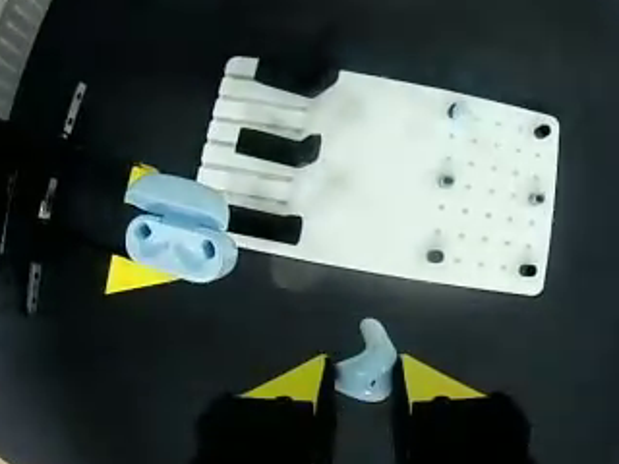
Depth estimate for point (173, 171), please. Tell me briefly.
Point (173, 171) sits about 33.7 cm away.
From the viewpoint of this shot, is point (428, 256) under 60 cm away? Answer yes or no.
Yes.
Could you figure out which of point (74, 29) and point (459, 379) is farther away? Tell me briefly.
Probably point (74, 29).
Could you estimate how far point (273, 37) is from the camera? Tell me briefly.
I'd say 33.5 cm.
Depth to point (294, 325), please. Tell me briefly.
Its depth is about 32.1 cm.
